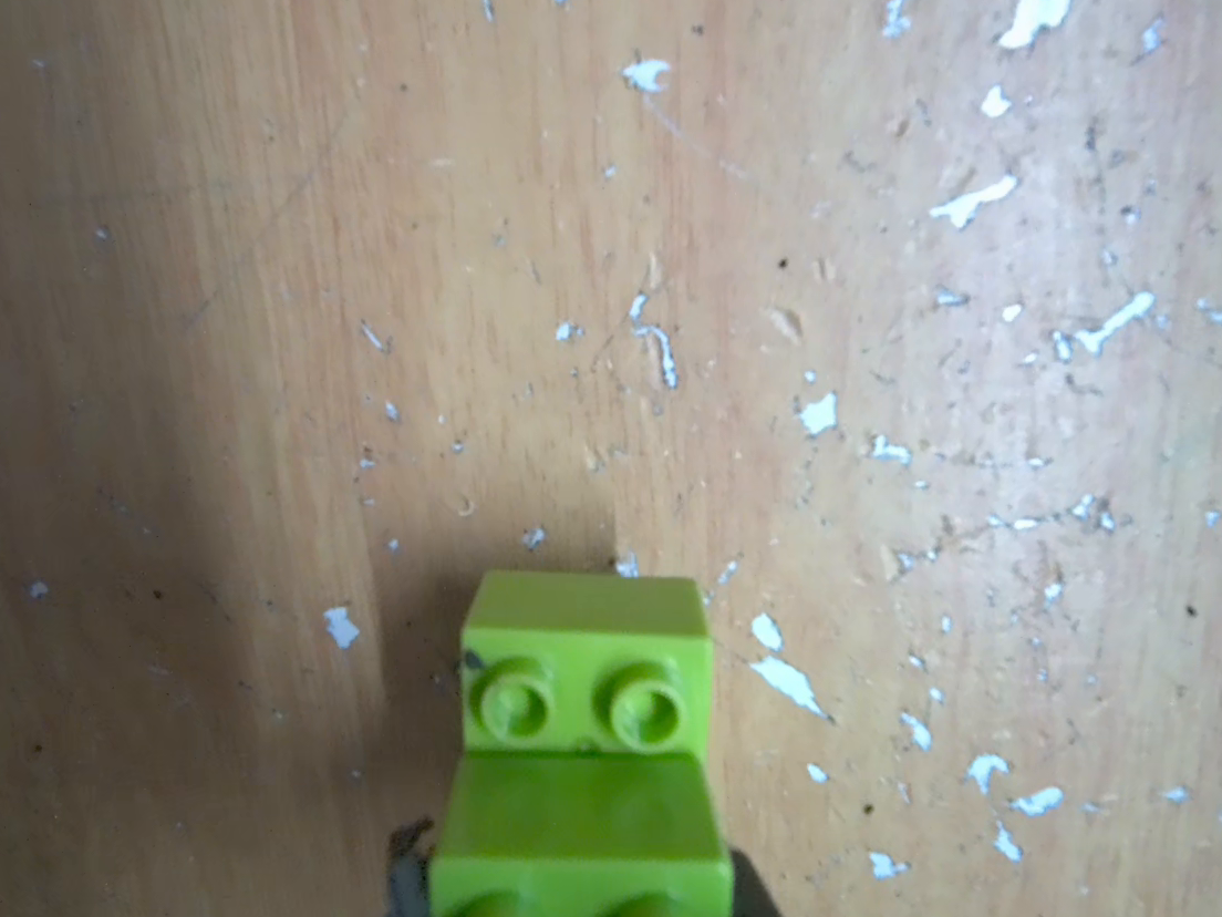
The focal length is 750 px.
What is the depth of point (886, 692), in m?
0.133
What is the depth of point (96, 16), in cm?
11.3
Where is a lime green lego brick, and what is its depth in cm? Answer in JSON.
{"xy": [581, 648], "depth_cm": 8.9}
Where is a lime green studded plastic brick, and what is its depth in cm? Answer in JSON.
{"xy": [581, 865], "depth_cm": 7.3}
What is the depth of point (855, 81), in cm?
11.1
